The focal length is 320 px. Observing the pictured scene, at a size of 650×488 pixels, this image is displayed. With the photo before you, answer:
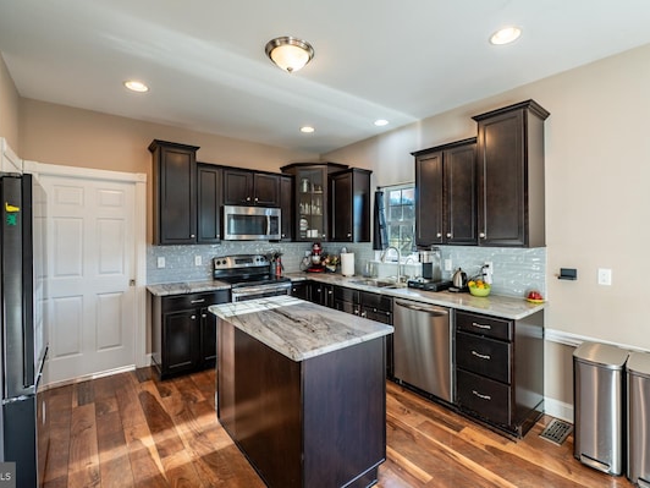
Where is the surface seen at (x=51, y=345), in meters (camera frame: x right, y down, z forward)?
(-2.75, 1.02, 3.27)

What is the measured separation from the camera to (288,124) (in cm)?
389

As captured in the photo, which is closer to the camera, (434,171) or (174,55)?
(174,55)

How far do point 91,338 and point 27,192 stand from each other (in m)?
2.41

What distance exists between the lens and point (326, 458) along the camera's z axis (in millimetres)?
1754

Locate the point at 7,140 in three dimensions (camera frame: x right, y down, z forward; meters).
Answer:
(-2.52, -0.83, 2.59)

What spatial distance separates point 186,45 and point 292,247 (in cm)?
307

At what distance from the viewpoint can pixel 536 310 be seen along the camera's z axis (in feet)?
8.55

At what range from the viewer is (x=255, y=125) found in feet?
12.9

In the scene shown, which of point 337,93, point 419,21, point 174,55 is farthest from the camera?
point 337,93

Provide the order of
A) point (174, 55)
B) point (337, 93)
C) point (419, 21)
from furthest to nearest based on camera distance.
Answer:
1. point (337, 93)
2. point (174, 55)
3. point (419, 21)

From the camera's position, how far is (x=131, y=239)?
3.68 m

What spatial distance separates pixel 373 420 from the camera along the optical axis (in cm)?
199

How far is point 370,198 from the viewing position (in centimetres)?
444

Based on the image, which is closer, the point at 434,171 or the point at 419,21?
the point at 419,21

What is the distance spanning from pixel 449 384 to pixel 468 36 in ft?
8.89

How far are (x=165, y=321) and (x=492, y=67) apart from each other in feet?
12.6

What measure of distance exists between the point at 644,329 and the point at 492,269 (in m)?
1.11

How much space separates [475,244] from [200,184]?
10.2ft

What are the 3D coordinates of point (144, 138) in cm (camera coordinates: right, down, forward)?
(-209, -122, 377)

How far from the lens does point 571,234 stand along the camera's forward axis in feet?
8.64

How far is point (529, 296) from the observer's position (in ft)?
9.22
